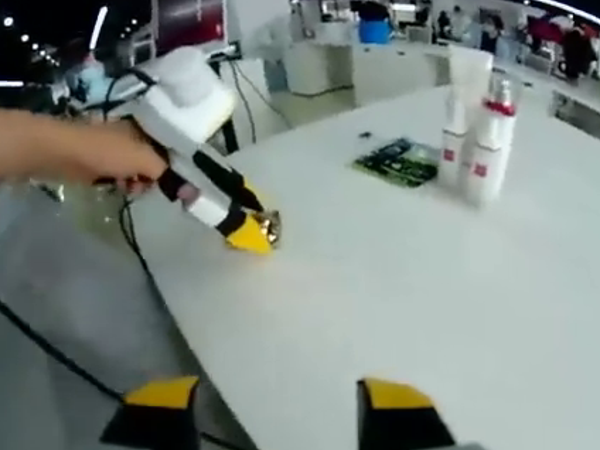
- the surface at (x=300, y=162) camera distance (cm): 45
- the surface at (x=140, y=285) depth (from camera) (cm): 29
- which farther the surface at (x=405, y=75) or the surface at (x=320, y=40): surface at (x=320, y=40)
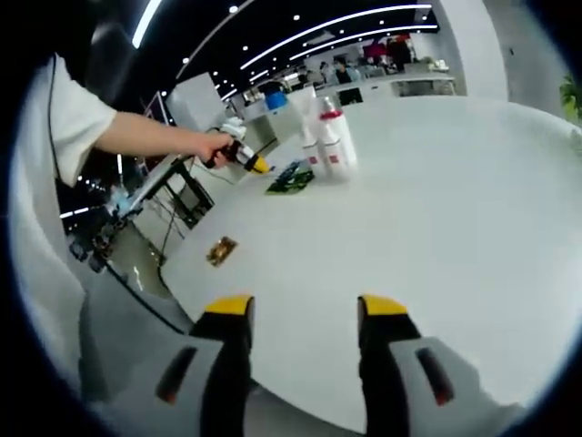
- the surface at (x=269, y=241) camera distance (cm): 30
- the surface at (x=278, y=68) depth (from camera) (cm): 444
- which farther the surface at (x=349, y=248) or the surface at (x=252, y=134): surface at (x=252, y=134)
